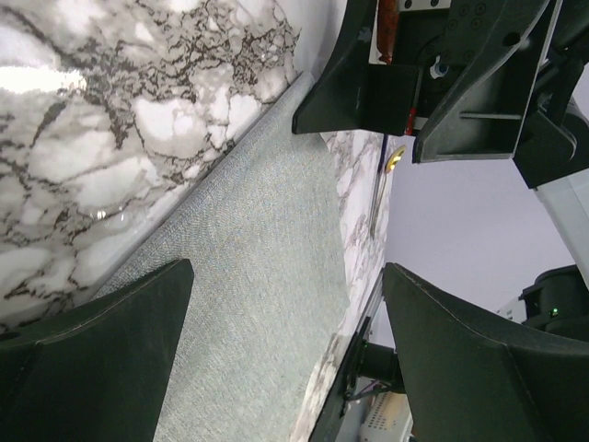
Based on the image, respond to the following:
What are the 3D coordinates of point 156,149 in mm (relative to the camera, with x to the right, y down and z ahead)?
(-51, -28, 132)

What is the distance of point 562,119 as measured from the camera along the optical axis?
0.901 feet

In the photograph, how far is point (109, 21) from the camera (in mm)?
106

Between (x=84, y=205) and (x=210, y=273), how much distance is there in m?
0.074

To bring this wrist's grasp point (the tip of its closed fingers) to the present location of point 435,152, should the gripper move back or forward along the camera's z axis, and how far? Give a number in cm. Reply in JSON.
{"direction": "forward", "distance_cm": 3.5}

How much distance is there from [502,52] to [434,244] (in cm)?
71.0

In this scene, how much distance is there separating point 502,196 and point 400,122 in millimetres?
616

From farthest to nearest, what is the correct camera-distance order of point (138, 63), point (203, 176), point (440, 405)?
1. point (203, 176)
2. point (138, 63)
3. point (440, 405)

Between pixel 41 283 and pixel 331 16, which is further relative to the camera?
pixel 331 16

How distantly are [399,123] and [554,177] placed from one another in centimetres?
15.4

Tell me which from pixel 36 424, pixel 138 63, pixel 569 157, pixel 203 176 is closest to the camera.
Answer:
pixel 36 424

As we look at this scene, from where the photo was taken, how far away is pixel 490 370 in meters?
0.065

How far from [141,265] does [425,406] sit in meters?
0.103

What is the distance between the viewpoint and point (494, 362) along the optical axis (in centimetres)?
6.3

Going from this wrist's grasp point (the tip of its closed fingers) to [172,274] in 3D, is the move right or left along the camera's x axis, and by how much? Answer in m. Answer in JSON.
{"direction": "left", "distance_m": 0.039}

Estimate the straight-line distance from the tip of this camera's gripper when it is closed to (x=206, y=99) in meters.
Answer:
0.080

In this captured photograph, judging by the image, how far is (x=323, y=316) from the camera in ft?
1.215

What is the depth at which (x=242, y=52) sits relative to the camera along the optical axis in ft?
0.573

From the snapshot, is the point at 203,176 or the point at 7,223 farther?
the point at 203,176

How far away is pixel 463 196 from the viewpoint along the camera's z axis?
79.4cm

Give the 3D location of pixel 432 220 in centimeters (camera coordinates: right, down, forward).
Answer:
(31.3, -1.1, 83.2)

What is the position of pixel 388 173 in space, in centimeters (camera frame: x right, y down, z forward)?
(18.5, -10.4, 72.5)

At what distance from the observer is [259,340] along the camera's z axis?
23.5 centimetres

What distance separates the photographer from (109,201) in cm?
11.5

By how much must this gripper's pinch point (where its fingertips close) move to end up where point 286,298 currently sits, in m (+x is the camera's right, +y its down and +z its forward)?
(-0.001, 0.036, 0.121)

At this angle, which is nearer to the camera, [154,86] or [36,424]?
[36,424]
